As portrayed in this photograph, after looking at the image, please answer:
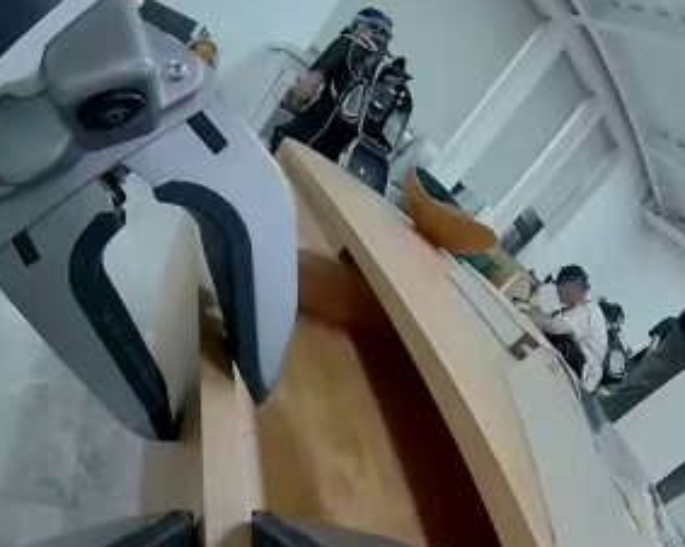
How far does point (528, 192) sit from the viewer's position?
3.899m

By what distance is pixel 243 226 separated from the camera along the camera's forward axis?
118 millimetres

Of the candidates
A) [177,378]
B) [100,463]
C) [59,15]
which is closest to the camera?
[59,15]

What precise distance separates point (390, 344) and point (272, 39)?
2524mm

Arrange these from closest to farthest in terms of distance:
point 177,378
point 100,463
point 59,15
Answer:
1. point 59,15
2. point 177,378
3. point 100,463

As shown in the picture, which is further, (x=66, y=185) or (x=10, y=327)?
(x=10, y=327)

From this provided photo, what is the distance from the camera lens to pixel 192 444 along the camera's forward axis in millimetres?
116

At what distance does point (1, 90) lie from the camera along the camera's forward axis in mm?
57

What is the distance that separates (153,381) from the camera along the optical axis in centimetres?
11.8

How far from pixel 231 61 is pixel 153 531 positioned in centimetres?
272.9

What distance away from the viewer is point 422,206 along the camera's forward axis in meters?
0.743

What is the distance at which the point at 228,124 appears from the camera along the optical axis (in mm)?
112

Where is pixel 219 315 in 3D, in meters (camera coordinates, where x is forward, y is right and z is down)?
(0.159, -0.055, 0.019)

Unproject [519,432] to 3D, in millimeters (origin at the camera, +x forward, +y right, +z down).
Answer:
(220, 116, 93)

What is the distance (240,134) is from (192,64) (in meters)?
0.027

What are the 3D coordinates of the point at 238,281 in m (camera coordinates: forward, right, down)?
(0.124, -0.035, 0.002)

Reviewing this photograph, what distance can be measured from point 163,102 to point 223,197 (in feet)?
0.112

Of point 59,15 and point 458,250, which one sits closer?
point 59,15

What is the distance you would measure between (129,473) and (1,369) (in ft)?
0.890

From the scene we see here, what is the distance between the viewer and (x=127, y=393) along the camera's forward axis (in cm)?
11.0

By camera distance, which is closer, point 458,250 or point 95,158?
point 95,158

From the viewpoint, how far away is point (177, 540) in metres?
0.077

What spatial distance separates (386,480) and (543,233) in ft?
15.276
